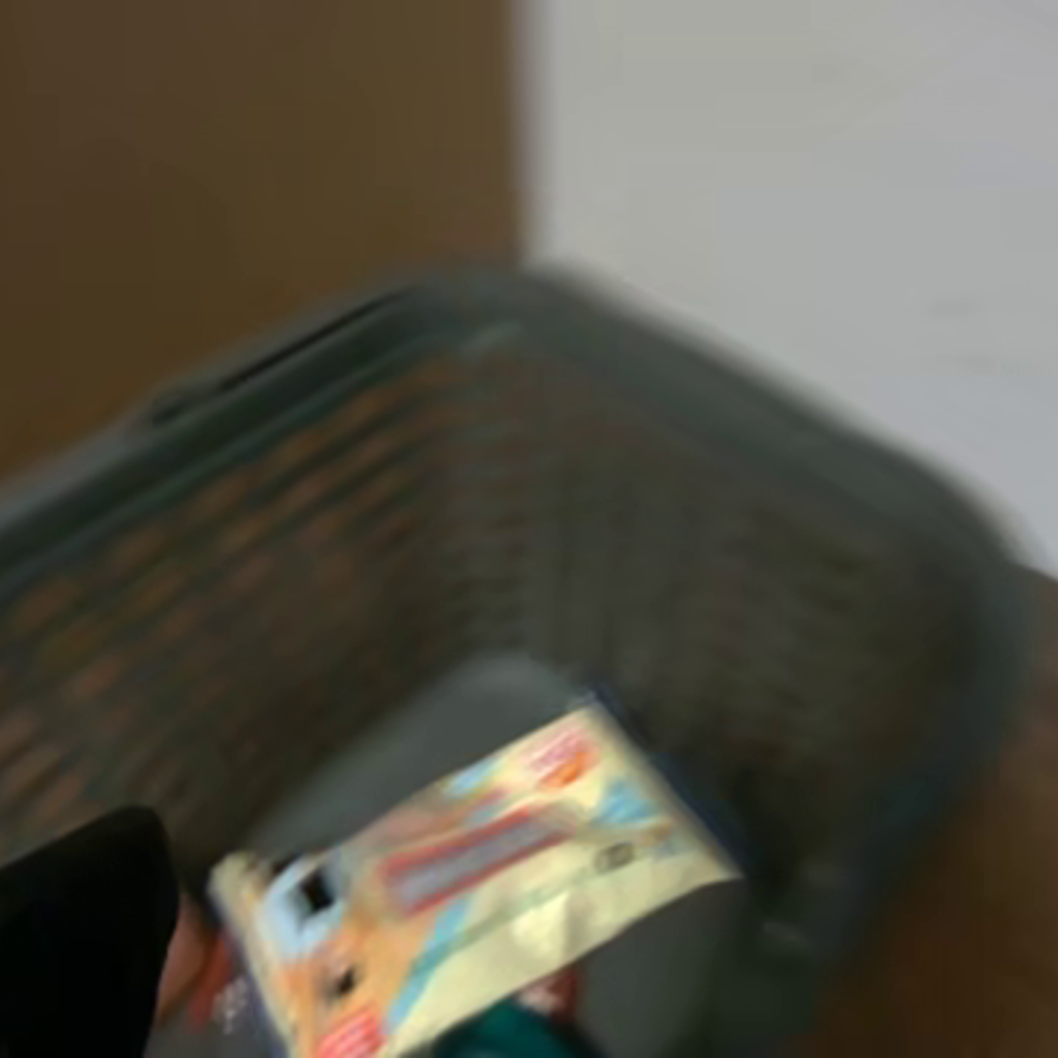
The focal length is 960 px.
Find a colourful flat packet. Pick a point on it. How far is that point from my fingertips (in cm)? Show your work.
Where the fingertips would meet: at (618, 867), depth ≈ 9.5 cm
Colourful flat packet: at (465, 871), depth ≈ 44.1 cm
Forward = object depth − fingertip depth = 44.1 − 9.5 = 34.6 cm
Right of the fingertips ≈ -7.4 cm
Down from the fingertips ≈ 12.4 cm
Total distance = √(forward² + right² + down²) = √(34.6² + (-7.4)² + 12.4²) = 37.5 cm
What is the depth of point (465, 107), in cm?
67.4
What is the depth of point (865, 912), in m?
0.255
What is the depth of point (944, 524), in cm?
32.7
